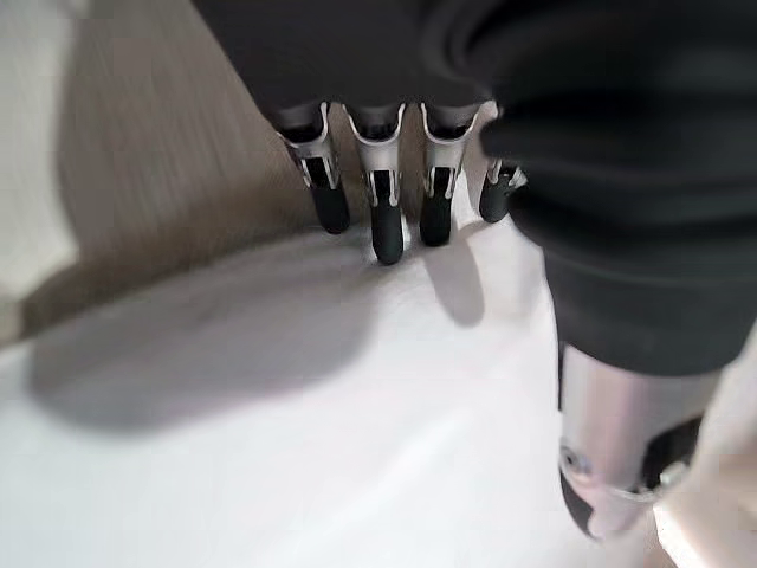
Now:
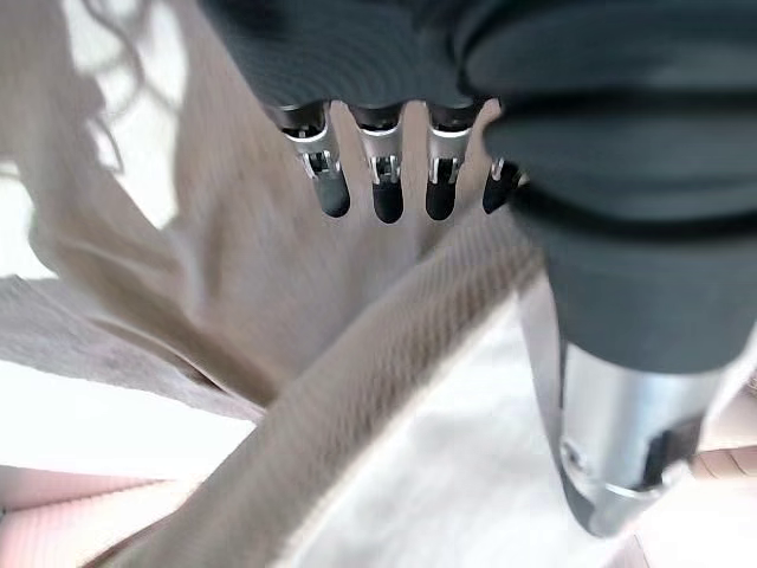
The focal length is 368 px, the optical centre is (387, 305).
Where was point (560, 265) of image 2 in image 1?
on the gripper
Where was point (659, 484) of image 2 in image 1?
on the gripper
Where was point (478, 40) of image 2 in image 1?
on the gripper
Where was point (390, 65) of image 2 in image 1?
on the gripper
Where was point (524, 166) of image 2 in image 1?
on the gripper
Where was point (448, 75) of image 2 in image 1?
on the gripper
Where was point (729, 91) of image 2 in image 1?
on the gripper
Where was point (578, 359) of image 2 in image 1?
on the gripper
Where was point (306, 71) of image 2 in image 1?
on the gripper
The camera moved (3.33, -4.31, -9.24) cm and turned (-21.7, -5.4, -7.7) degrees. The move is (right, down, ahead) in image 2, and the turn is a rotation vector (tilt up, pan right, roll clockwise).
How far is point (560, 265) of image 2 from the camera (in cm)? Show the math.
Same point in image 1: it moves with the camera, so can't triangulate
Depth ≈ 7.6 cm
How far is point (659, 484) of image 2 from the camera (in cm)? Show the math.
Same point in image 1: it moves with the camera, so can't triangulate
Depth ≈ 10.1 cm
